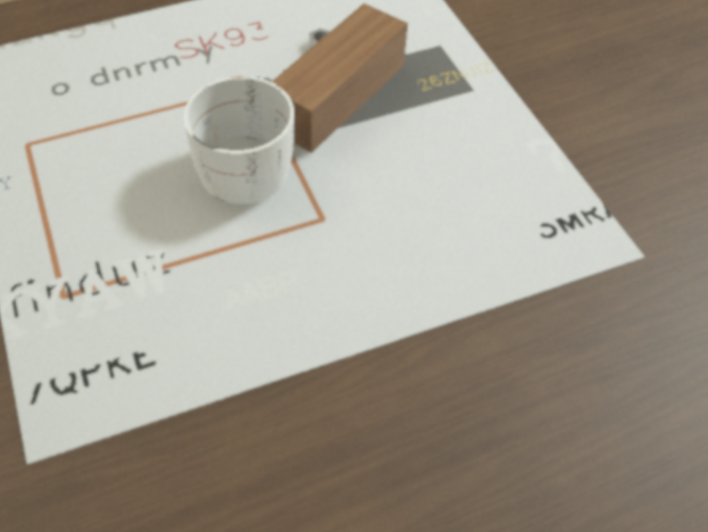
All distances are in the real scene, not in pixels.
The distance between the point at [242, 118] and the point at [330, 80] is 59 mm.
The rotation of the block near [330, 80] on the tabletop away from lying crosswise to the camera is 54°.
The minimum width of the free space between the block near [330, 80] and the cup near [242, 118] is 6 mm.
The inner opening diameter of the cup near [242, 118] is 58 mm.
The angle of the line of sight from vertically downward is 36°.
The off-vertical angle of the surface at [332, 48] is 90°.
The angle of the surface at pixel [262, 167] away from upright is 2°.
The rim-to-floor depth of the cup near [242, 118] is 44 mm.
